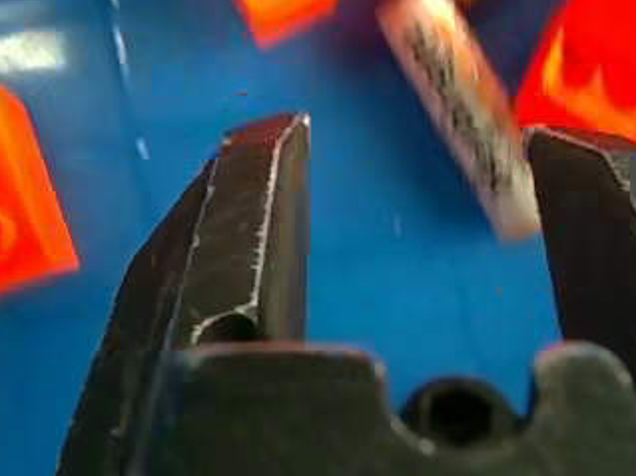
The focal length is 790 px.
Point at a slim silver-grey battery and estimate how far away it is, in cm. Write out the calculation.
Position in the image: (435, 46)
Endpoints: (437, 126), (503, 90)
Apparent size = √((503 − 437)² + (126 − 90)²) = 75 px
Physical size ≈ 1.3 cm
Distance from the camera = focal length × physical size / apparent size = 790 × 1.3 / 75 = 13.7 cm
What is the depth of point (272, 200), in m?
0.09
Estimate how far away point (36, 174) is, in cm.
12.8
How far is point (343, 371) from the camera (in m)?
0.06
